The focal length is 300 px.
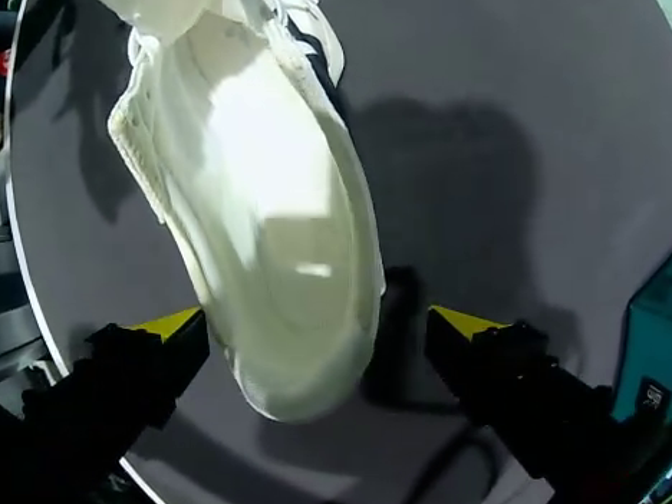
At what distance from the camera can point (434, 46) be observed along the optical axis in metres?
0.171

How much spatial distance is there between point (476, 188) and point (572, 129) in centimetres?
11.0

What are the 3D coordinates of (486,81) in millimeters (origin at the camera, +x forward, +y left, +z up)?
(174, -111, 117)

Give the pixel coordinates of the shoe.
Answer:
[254, 161]

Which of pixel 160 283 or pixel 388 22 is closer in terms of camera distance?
pixel 388 22

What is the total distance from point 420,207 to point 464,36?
0.135 metres

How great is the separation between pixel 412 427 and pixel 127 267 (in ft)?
0.886

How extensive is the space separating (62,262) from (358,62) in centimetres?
32.4

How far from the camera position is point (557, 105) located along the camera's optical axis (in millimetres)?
174

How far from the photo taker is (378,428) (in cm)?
22.4

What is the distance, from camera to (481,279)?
7.84 inches

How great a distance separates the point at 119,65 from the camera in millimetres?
177

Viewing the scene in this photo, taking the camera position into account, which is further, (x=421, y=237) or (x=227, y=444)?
(x=227, y=444)

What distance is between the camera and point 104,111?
0.607ft

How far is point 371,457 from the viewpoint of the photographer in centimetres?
23.1

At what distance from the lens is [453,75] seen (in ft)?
0.573

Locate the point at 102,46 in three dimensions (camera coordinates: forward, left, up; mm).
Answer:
(173, 221, 184)

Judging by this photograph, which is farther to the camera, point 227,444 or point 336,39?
point 227,444
